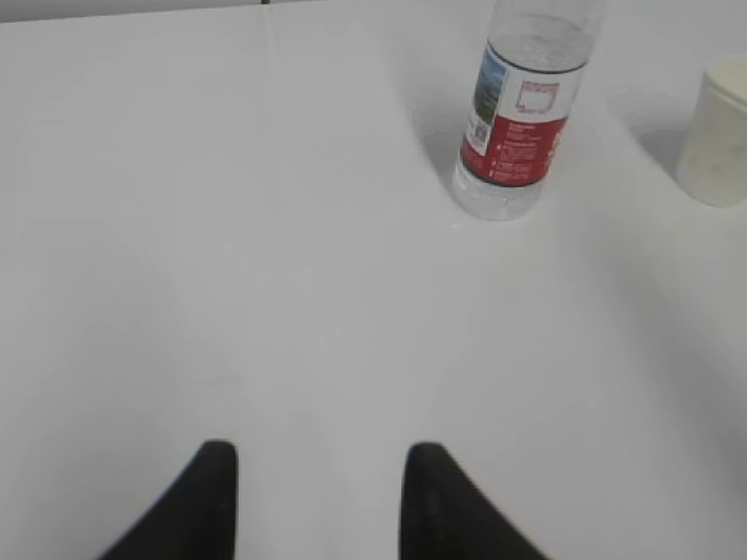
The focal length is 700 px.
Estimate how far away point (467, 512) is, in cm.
9.4
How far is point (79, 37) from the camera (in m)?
0.642
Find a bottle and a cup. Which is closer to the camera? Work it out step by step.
Bottle: pixel (524, 105), depth ≈ 41.5 cm
Cup: pixel (727, 130), depth ≈ 46.3 cm
Compare the depths: 41.5 < 46.3
Closer: bottle
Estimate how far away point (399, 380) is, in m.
0.400
